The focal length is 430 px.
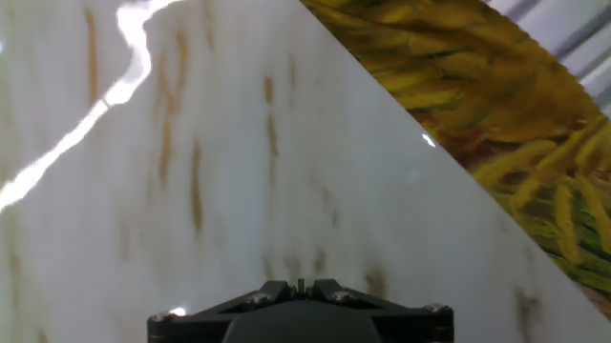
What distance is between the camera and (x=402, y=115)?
29.4 cm

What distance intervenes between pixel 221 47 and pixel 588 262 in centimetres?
28.7

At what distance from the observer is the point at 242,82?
0.313m

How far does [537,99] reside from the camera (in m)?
0.276

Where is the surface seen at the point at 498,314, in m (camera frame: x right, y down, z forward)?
(0.124, 0.096, 0.283)

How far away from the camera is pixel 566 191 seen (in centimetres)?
27.7

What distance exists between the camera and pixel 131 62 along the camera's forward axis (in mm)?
328

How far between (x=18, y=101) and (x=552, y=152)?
1.296 ft

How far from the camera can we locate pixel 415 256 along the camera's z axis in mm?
292

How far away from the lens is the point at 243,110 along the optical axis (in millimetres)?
313

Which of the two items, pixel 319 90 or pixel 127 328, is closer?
pixel 319 90

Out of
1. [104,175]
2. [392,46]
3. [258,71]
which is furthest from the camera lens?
[104,175]

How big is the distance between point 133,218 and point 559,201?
29.8 cm

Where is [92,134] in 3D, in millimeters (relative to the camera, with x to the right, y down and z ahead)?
(-166, -25, 334)

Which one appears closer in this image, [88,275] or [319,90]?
[319,90]

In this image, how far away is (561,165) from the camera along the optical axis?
0.277m

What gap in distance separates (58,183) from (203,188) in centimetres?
11.9

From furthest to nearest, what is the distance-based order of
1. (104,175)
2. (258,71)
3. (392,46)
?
(104,175), (258,71), (392,46)

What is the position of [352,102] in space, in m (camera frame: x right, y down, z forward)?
(0.031, -0.045, 0.300)

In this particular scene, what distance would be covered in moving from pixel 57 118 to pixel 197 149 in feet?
0.386

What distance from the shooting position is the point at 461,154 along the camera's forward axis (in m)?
0.288

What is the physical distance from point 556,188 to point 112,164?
0.314m
